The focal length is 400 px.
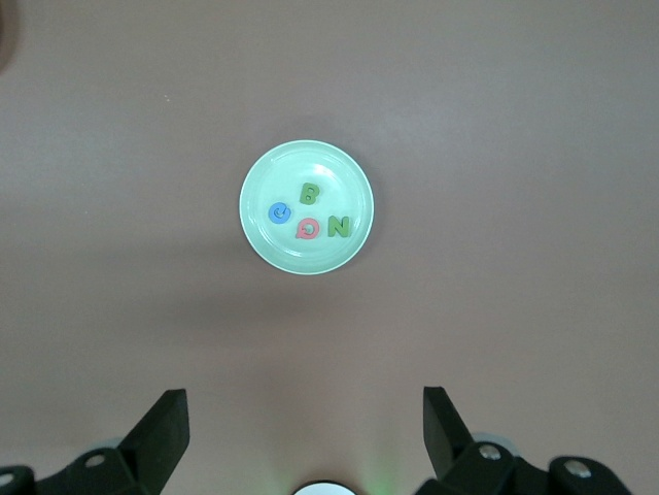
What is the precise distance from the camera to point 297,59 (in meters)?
0.575

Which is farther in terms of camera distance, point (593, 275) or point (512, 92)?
point (593, 275)

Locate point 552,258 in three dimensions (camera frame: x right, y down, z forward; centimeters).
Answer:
(34.3, 1.4, 61.6)

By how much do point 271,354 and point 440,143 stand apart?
0.425m

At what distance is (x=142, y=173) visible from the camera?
2.004 ft

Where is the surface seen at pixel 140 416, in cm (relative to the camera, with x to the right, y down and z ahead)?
(-33.1, 28.8, 68.3)

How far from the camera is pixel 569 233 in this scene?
0.608m

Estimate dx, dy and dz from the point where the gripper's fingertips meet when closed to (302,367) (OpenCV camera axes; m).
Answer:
(-0.038, 0.136, 0.496)

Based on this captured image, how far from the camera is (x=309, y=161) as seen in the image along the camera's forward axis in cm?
59.7

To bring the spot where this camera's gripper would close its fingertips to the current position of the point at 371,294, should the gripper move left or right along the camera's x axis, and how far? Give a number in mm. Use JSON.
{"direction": "right", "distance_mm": 73}

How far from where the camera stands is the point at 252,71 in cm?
58.0

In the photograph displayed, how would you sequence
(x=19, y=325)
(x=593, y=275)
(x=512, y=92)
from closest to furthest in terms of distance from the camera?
1. (x=512, y=92)
2. (x=593, y=275)
3. (x=19, y=325)

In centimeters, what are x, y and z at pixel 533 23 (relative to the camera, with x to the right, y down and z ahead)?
(28.6, -31.9, 55.8)

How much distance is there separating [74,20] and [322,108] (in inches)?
15.03

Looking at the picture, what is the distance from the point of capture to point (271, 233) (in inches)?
24.23

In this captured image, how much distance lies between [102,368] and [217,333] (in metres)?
0.212

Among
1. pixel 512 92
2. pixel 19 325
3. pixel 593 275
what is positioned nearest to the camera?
pixel 512 92

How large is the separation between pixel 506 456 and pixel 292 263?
1.713 ft

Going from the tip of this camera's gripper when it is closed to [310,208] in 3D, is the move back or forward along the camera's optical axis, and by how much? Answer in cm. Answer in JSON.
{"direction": "forward", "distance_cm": 44.6}

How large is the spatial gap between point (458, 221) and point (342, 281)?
0.202 meters

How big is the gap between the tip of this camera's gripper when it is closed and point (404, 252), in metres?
0.476

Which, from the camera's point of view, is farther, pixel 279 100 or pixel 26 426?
pixel 26 426

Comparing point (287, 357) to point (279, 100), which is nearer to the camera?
point (279, 100)

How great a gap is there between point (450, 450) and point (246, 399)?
61.9cm

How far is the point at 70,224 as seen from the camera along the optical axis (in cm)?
62.8

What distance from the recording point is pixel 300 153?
591mm

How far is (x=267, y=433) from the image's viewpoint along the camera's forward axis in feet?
2.241
